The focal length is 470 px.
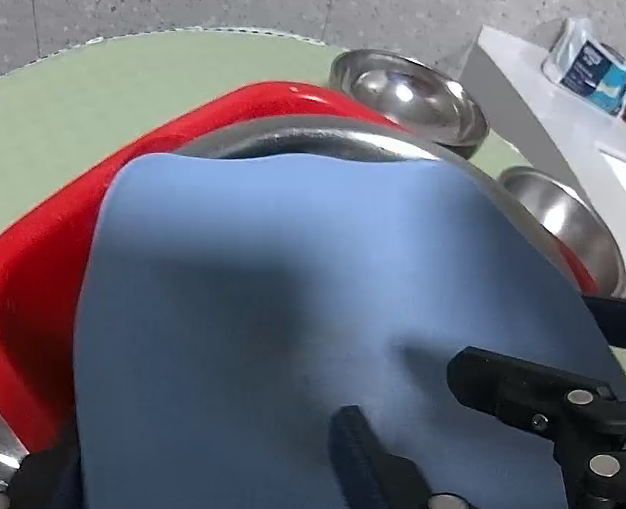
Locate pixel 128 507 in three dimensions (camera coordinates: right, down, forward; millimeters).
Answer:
(-37, 54, 85)

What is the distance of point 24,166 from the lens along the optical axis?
0.282m

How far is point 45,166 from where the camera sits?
0.286 metres

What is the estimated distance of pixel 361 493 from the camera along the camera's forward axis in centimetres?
9.4

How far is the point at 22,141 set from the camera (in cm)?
29.5

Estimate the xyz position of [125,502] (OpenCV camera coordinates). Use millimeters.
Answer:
(-38, 53, 85)

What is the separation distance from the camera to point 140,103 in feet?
1.154

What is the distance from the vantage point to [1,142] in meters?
0.289

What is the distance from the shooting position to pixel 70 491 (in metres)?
0.078

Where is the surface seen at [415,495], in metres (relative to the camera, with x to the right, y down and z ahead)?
(0.023, 0.047, 0.085)

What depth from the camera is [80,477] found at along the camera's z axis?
0.276ft

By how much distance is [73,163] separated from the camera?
0.963 ft
